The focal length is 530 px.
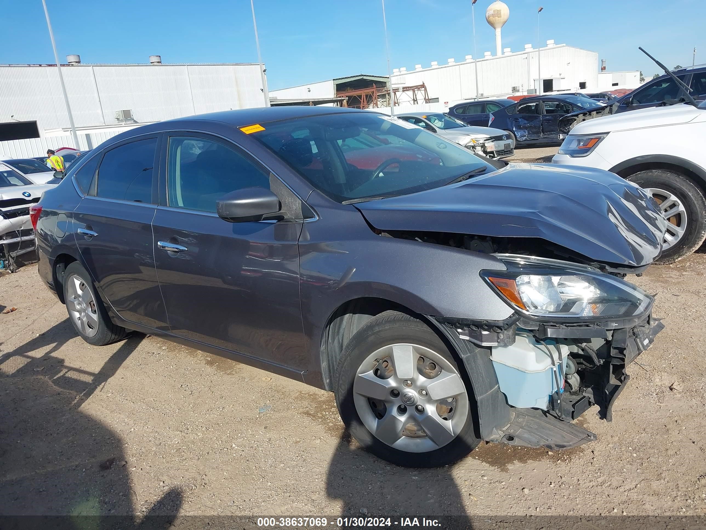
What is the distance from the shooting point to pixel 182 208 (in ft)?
10.9

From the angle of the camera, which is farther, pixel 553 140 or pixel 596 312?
pixel 553 140

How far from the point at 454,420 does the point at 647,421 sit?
116cm

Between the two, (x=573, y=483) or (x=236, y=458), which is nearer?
(x=573, y=483)

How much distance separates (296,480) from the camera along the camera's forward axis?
106 inches

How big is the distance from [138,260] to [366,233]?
71.6 inches

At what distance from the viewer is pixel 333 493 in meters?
2.57

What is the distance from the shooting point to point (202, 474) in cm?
283

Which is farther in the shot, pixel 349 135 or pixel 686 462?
pixel 349 135

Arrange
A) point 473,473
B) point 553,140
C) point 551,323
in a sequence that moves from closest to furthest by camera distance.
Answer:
1. point 551,323
2. point 473,473
3. point 553,140

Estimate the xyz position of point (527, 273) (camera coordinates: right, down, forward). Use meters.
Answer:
(0.72, 0.03, 2.19)

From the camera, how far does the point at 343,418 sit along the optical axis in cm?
282

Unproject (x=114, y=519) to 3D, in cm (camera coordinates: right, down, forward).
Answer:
(-115, 122, 255)

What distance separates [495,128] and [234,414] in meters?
15.0

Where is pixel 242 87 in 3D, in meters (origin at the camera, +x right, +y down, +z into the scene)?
(-9.24, -14.81, 44.53)

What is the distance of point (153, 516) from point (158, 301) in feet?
4.74

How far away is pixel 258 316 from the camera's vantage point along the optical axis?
2.99 metres

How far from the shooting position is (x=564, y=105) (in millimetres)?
15883

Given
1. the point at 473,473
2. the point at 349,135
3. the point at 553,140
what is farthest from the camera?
the point at 553,140

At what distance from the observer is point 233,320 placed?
3125mm

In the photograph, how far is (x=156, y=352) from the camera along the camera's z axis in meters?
4.47

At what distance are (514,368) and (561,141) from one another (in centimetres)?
1519

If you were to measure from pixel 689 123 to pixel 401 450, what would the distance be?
4.05m
